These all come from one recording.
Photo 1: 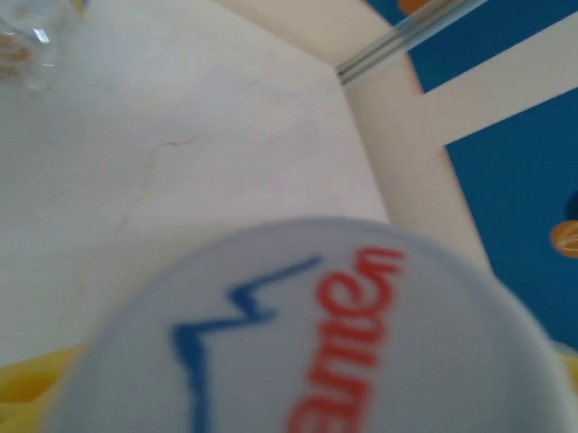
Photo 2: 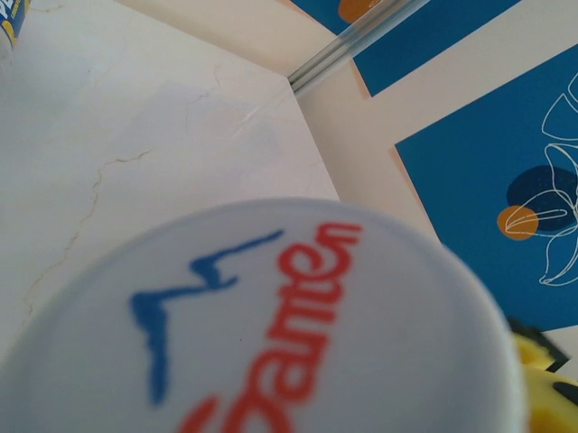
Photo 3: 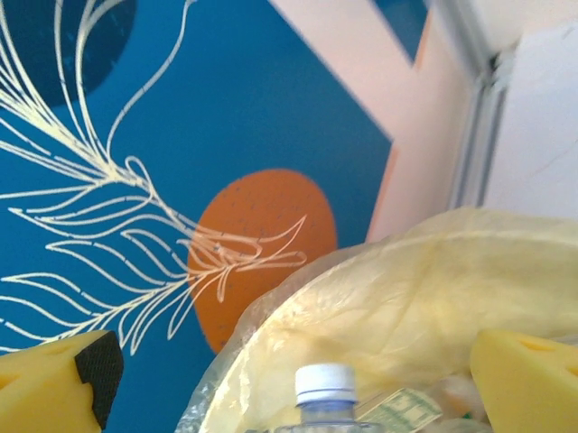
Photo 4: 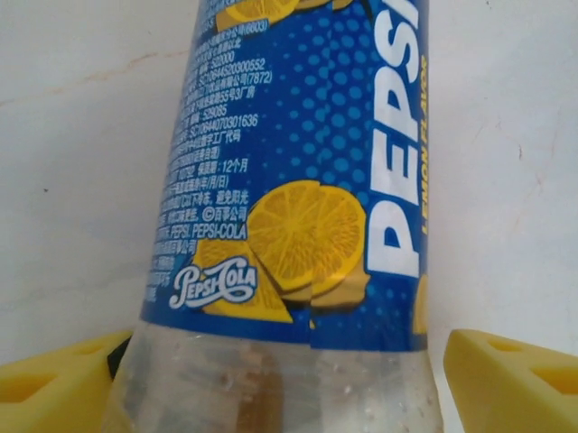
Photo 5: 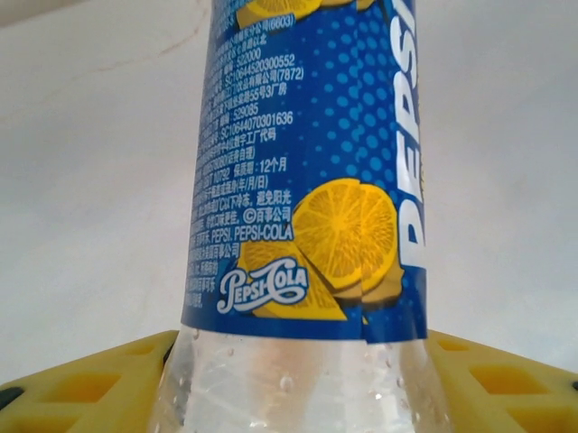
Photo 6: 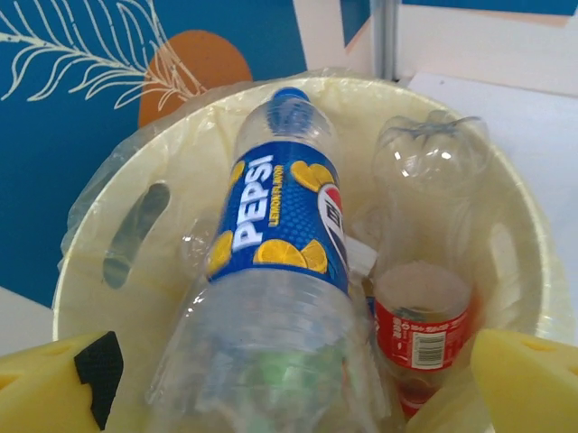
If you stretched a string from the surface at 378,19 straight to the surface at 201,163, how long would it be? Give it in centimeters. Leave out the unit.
48.8
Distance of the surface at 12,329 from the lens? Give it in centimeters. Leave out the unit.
26.9
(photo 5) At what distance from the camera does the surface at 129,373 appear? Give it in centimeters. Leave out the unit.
6.9
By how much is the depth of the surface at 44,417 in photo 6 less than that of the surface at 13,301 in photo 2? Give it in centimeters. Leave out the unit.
16.9
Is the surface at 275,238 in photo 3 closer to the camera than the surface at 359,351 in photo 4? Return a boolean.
false
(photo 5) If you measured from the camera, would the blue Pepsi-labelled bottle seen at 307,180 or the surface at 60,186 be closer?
blue Pepsi-labelled bottle seen at 307,180
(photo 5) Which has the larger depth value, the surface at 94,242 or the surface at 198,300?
surface at 94,242
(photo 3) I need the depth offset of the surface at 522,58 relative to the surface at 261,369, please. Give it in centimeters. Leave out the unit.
28.1
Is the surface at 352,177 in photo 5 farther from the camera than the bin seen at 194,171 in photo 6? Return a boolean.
false
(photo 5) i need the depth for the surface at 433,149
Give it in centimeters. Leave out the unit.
30.1
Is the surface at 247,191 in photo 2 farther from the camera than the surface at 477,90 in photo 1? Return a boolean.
false
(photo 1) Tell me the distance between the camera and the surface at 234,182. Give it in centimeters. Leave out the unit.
39.0
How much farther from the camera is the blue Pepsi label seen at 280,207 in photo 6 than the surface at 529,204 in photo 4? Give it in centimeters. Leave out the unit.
3.9
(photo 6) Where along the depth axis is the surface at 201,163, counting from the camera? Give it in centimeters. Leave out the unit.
30.5
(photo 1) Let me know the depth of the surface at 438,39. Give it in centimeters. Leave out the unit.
67.6
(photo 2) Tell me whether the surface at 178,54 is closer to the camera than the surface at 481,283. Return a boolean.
true
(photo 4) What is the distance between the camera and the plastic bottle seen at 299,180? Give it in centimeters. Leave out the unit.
5.3
